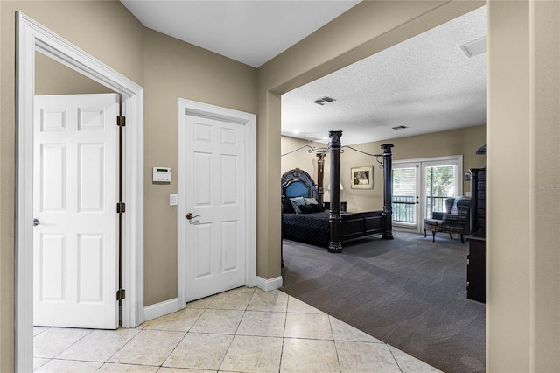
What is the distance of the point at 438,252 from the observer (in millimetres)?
4875

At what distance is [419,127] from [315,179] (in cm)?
310

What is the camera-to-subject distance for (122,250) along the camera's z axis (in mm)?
2223

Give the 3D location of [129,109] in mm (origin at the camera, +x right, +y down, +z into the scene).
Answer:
(-1318, -676, 2221)

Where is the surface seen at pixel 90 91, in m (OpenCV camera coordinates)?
(-1.71, -0.86, 2.30)

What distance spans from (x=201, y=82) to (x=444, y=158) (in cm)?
623

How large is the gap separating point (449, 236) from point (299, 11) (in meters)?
6.41

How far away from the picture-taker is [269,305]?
8.78 ft

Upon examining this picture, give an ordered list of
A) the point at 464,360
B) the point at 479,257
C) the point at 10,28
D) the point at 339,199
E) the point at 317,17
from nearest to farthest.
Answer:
the point at 10,28, the point at 464,360, the point at 317,17, the point at 479,257, the point at 339,199

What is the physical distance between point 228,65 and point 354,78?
1.67 m

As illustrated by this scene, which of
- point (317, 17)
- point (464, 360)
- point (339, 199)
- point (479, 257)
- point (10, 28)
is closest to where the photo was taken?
point (10, 28)

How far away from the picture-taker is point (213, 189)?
9.45ft

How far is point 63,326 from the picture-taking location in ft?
7.23

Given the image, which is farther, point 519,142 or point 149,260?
point 149,260

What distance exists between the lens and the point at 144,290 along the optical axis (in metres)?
2.34

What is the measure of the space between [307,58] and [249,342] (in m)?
2.60

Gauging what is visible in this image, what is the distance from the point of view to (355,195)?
817cm

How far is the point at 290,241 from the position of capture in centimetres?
588

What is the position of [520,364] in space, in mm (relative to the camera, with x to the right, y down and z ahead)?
(1187, 880, 1257)

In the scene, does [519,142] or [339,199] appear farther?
[339,199]

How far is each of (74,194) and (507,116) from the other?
308 cm

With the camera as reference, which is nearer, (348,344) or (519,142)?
(519,142)

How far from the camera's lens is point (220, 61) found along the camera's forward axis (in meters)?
2.85
